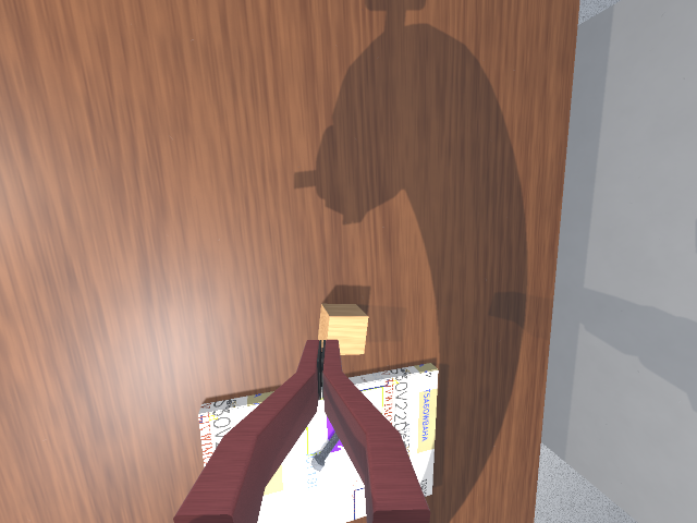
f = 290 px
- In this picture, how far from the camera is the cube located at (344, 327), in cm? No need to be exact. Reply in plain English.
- Around 26 centimetres.
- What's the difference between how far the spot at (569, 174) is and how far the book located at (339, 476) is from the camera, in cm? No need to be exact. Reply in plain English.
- About 24 centimetres further away.
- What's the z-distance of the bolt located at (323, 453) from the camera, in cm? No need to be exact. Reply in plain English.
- Around 29 centimetres.
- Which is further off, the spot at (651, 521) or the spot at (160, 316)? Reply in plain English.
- I'd go with the spot at (651, 521).
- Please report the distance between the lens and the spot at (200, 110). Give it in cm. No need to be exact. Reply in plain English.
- Depth: 23 centimetres.
